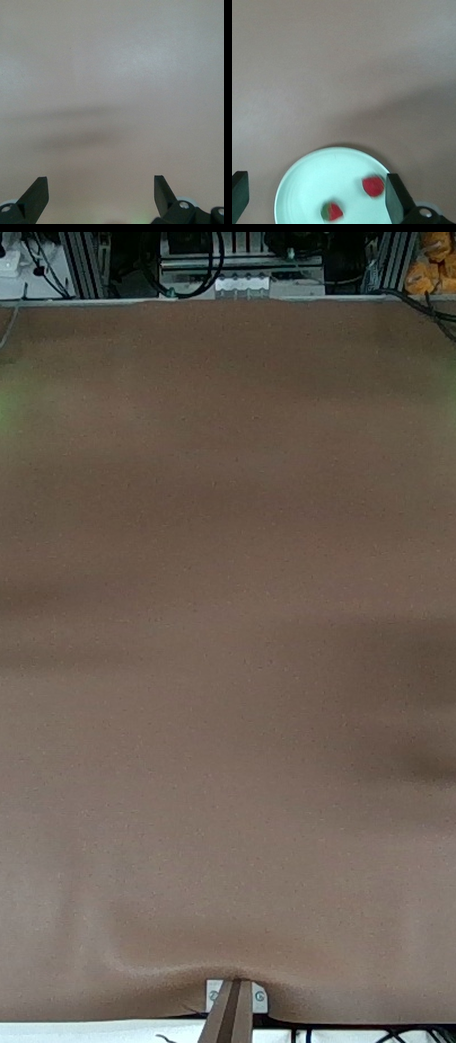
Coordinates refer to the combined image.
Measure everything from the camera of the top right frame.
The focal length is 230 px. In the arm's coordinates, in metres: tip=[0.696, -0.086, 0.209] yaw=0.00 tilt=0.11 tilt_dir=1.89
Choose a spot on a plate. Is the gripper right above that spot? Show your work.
Plate: pixel (300, 192)
Spot straight below the gripper: (331, 138)
Gap right in the image ≈ -0.051 m
Gap up in the image ≈ -0.085 m
Image right, in the arm's axes = (cos(yaw), sin(yaw)) = (cos(0.00), sin(0.00)) = (1.000, 0.000)
Image up, in the arm's axes = (-sin(yaw), cos(yaw)) = (0.000, 1.000)
Move = gap right × image right + gap up × image up = -0.051 × (1.000, 0.000) + (-0.085) × (0.000, 1.000) = (-0.051, -0.085) m
Goal = tip + move = (0.696, -0.086) + (-0.051, -0.085) = (0.645, -0.171) m
Length of the move = √((-0.051)² + (-0.085)²) = 0.099 m
Lined up (within 0.02 m)? 0.099 ≥ 0.02, so no
